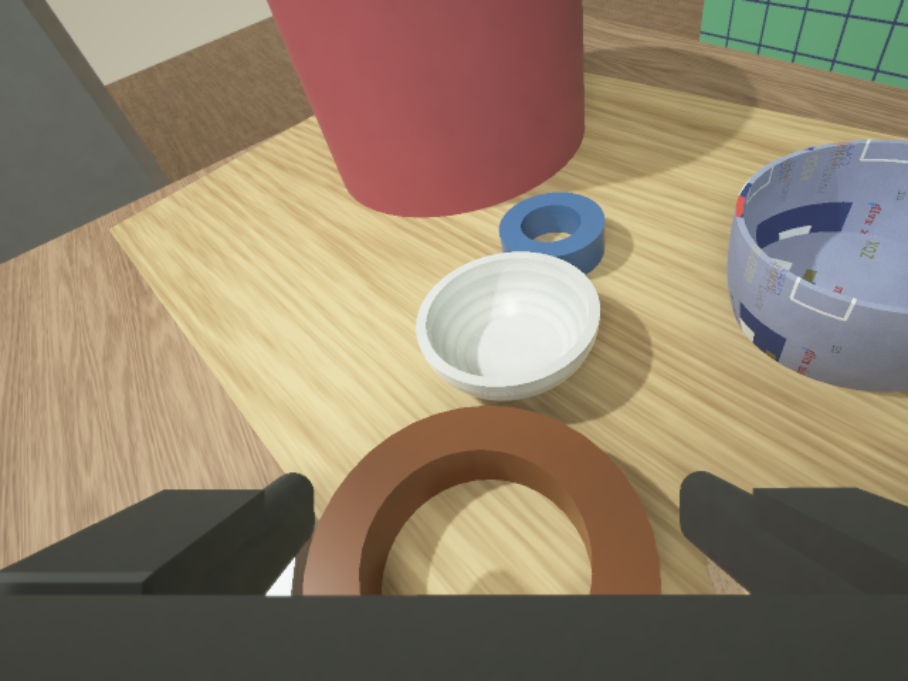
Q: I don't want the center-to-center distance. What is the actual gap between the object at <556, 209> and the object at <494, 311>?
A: 0.3 in
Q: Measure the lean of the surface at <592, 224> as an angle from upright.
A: 90 deg
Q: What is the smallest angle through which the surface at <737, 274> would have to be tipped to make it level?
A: 86 deg
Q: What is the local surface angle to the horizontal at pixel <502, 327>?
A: 0 deg
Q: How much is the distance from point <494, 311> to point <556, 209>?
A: 2.9 in
